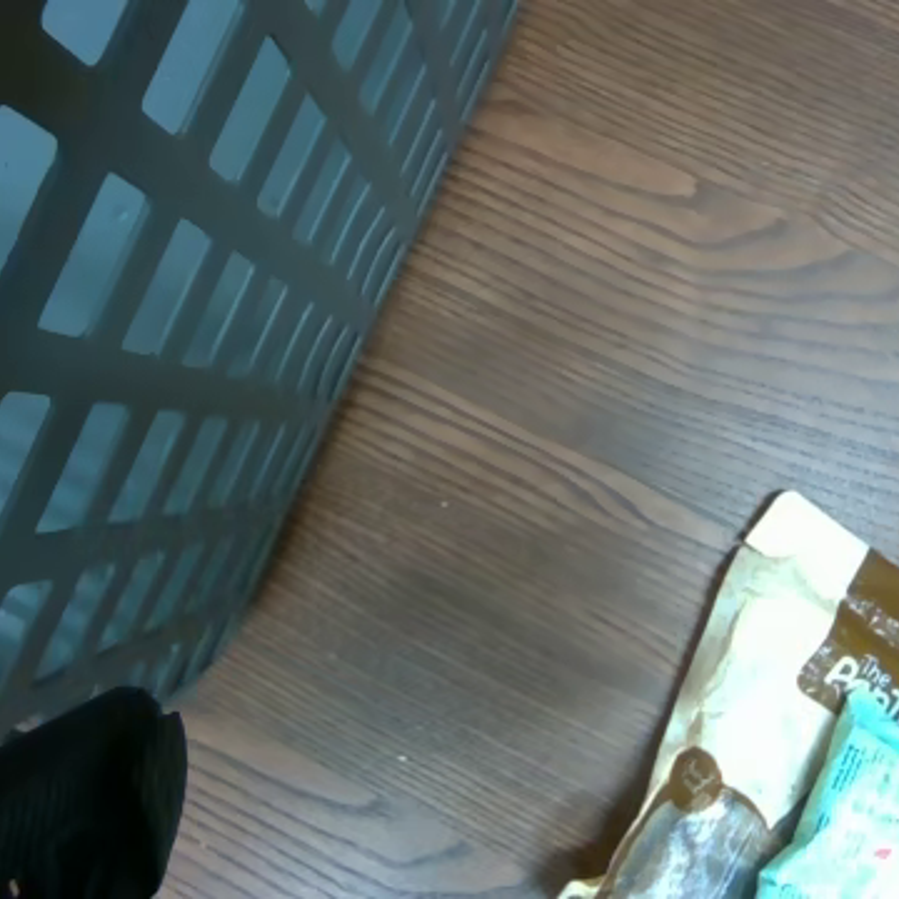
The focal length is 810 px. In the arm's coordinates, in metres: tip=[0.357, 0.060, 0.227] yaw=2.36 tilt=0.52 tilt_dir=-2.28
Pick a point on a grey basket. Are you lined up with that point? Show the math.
Grey basket: at (66, 325)
Where the gripper would land: (584, 570)
Offset right in the picture ≈ -0.087 m
Offset up in the picture ≈ 0.058 m
Picture right, in the arm's axes = (cos(yaw), sin(yaw)) = (cos(2.36), sin(2.36)) = (-0.710, 0.704)
Picture up, in the arm's axes = (-sin(yaw), cos(yaw)) = (-0.704, -0.710)
Move = offset right * picture right + offset up * picture up = -0.087 * (-0.710, 0.704) + 0.058 * (-0.704, -0.710) = (0.021, -0.102) m
New position = tip + move = (0.357, 0.060) + (0.021, -0.102) = (0.378, -0.042) m
Distance to move = sqrt(0.021^2 + (-0.102)^2) = 0.104 m
Lined up (within 0.02 m)? 0.104 >= 0.02, so no
